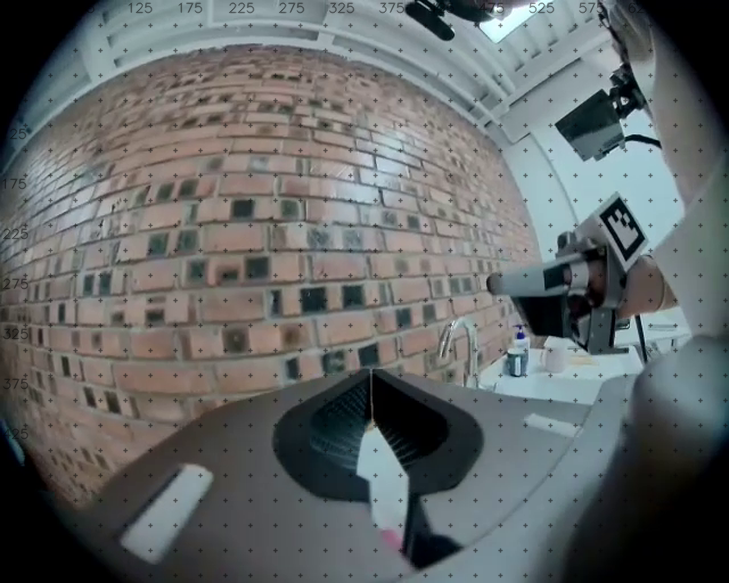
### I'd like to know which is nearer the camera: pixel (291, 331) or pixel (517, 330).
pixel (291, 331)

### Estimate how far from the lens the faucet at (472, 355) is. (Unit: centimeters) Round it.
37 centimeters

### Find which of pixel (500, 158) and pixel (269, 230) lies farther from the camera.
pixel (500, 158)

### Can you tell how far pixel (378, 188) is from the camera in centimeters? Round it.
41 centimeters

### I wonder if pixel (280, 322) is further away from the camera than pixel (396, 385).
yes

